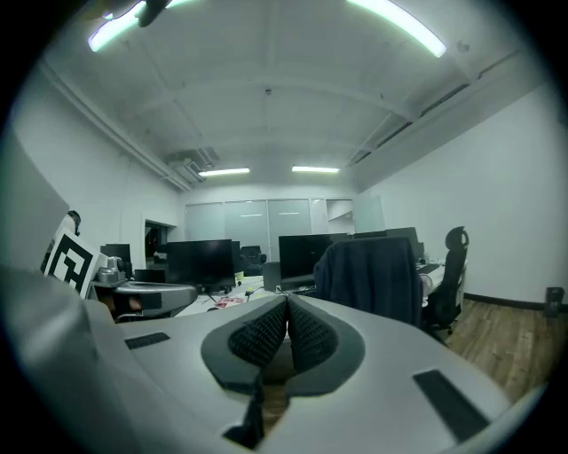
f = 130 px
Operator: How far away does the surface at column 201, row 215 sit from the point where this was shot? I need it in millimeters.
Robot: Close to 3672 millimeters.
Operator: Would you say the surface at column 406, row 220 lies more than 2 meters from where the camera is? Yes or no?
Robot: yes
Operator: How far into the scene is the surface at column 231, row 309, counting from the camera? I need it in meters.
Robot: Looks like 0.074 meters.
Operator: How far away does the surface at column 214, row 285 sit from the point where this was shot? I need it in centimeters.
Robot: Roughly 98.1 centimeters.
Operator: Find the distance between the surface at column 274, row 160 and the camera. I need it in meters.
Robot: Looks like 4.015 meters.
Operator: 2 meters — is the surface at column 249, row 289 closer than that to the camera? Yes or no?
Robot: yes
